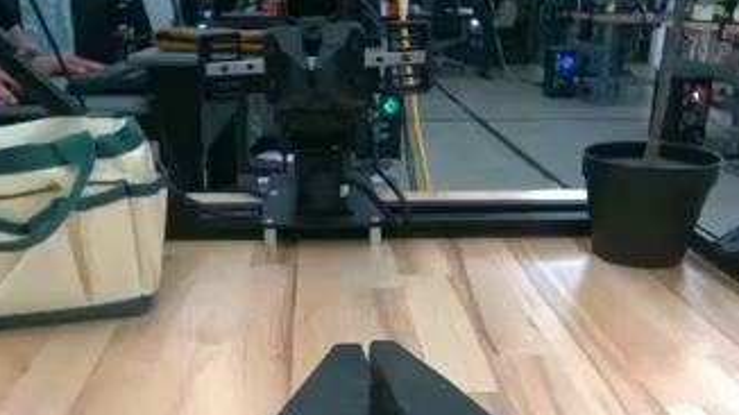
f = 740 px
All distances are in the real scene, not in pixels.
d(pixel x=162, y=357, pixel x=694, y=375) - 14.3 in
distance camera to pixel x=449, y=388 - 3.4 in
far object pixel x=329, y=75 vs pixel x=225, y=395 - Pixel x=329, y=75
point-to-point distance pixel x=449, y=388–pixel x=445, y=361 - 17.2 in
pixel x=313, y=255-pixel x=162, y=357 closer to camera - Pixel x=162, y=357
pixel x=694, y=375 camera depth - 19.9 in
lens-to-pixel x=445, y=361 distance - 20.3 in
